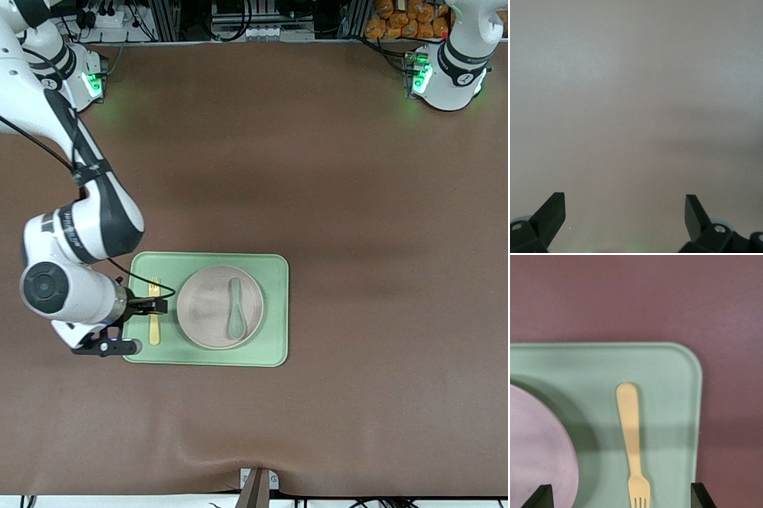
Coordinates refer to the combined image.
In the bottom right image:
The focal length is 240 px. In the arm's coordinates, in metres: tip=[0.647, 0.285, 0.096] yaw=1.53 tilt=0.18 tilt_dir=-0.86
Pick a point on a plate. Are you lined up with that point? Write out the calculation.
Plate: at (521, 456)
Spot straight below the gripper: (638, 435)
Gap right in the image: about -0.142 m
Gap up in the image: about -0.032 m
Image right, in the arm's axes = (cos(yaw), sin(yaw)) = (cos(1.53), sin(1.53)) = (0.041, 0.999)
Image up, in the arm's axes = (-sin(yaw), cos(yaw)) = (-0.999, 0.041)
Move = gap right * image right + gap up * image up = -0.142 * (0.041, 0.999) + (-0.032) * (-0.999, 0.041) = (0.026, -0.143) m
New position = tip + move = (0.647, 0.285) + (0.026, -0.143) = (0.673, 0.142) m
Distance to move = sqrt(0.026^2 + (-0.143)^2) = 0.145 m
Lined up (within 0.02 m)? 0.145 >= 0.02, so no
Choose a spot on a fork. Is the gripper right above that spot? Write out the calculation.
Fork: at (631, 443)
Spot straight below the gripper: (638, 435)
Gap right in the image: about -0.008 m
Gap up in the image: about -0.009 m
Image right, in the arm's axes = (cos(yaw), sin(yaw)) = (cos(1.53), sin(1.53)) = (0.041, 0.999)
Image up, in the arm's axes = (-sin(yaw), cos(yaw)) = (-0.999, 0.041)
Move = gap right * image right + gap up * image up = -0.008 * (0.041, 0.999) + (-0.009) * (-0.999, 0.041) = (0.009, -0.008) m
New position = tip + move = (0.647, 0.285) + (0.009, -0.008) = (0.656, 0.277) m
Distance to move = sqrt(0.009^2 + (-0.008)^2) = 0.012 m
Lined up (within 0.02 m)? 0.012 < 0.02, so yes
